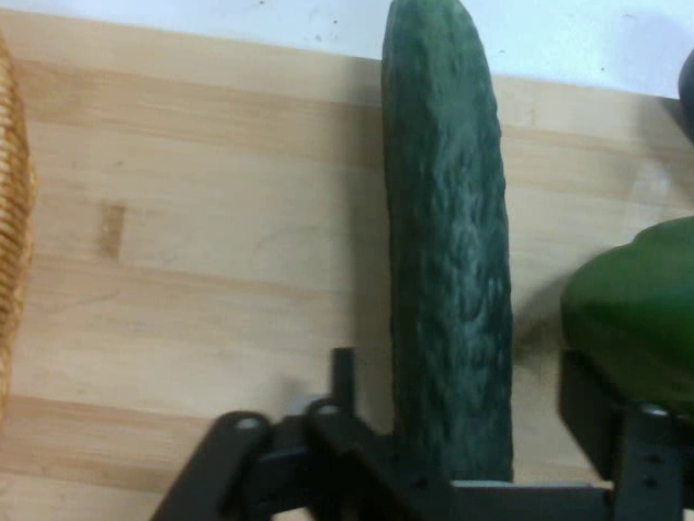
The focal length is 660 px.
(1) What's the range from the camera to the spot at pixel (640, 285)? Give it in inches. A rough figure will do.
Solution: 7 inches.
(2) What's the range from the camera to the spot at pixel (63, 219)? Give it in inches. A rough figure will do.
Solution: 9 inches.
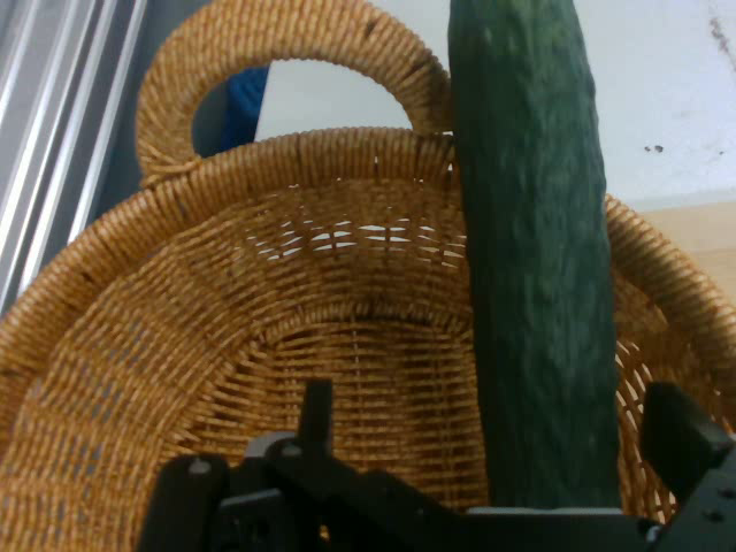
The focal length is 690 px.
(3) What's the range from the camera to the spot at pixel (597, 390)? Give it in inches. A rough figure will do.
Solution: 7 inches.
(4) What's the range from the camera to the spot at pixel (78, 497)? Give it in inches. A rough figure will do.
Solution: 10 inches.
